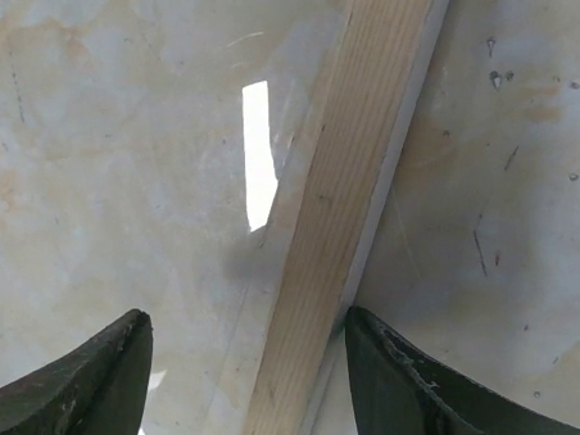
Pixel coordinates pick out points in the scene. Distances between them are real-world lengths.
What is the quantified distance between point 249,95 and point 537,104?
68mm

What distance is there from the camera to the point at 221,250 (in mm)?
161

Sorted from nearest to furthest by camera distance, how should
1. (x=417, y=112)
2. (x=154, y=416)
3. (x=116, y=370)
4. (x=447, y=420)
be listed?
(x=447, y=420), (x=116, y=370), (x=417, y=112), (x=154, y=416)

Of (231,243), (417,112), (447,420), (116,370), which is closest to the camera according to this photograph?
(447,420)

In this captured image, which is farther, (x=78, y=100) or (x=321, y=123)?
(x=78, y=100)

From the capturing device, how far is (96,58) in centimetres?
16.0

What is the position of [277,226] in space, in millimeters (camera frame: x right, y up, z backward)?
(-4, -3, -152)

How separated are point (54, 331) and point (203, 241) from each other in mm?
79

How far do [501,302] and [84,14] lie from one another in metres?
0.136

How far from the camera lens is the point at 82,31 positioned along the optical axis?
0.523 feet

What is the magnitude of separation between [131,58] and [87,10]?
0.74 inches

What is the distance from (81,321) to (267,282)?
0.078 metres

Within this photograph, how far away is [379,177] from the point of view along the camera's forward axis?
0.136 m

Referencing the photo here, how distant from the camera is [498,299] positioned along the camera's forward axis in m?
0.135

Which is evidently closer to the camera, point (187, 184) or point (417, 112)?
point (417, 112)

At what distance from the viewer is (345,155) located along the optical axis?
139mm

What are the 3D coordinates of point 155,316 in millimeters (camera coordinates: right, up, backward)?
(-44, -32, -177)

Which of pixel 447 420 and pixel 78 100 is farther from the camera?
pixel 78 100

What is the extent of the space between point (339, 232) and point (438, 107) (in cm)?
3.9

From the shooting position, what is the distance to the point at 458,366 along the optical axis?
0.143 meters

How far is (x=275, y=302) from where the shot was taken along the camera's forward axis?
159 millimetres

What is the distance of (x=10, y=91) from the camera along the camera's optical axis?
0.577 feet

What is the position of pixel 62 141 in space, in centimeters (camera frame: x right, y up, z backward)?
(-7.2, 2.4, -17.3)
